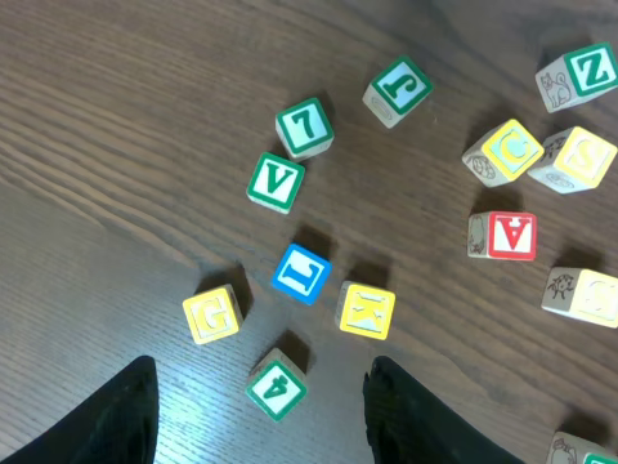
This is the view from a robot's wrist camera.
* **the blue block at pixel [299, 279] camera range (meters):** 0.26
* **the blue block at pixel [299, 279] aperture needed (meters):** 0.03
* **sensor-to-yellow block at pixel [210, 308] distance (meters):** 0.27
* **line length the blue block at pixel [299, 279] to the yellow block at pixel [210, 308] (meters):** 0.06
